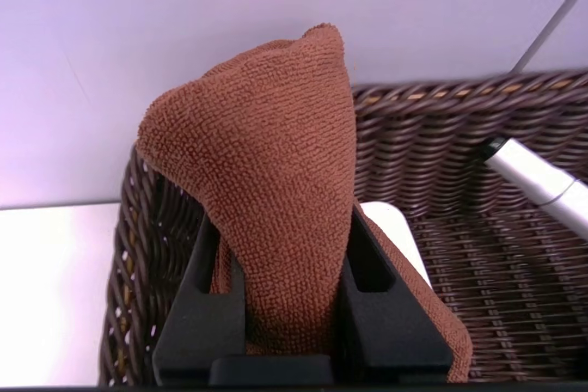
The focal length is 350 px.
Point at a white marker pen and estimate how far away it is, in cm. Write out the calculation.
Location: (543, 188)
Edges: (539, 206), (564, 171)
Apparent size = √((564 − 539)² + (206 − 171)²) = 43 px
Real size ≈ 1.8 cm
Distance from the camera = focal length × real size ÷ apparent size = 350 × 1.8 ÷ 43 = 14.7 cm
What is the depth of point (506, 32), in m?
0.142
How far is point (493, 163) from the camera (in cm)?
17.0
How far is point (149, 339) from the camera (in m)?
0.134
